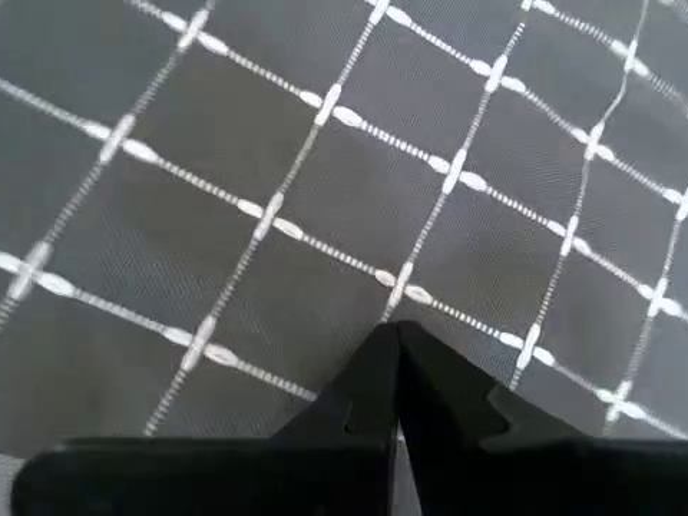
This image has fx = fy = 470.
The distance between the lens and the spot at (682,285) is 12.8cm.
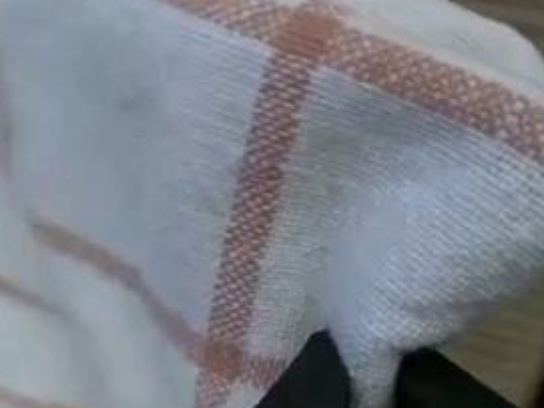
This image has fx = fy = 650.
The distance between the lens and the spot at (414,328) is 9.2cm.
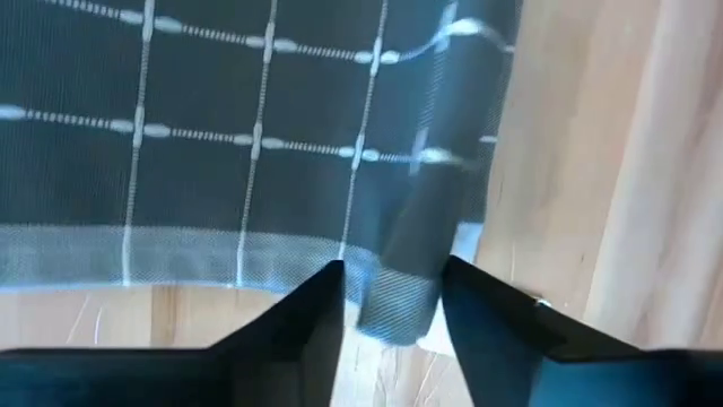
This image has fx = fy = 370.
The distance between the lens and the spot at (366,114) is 12.1cm.
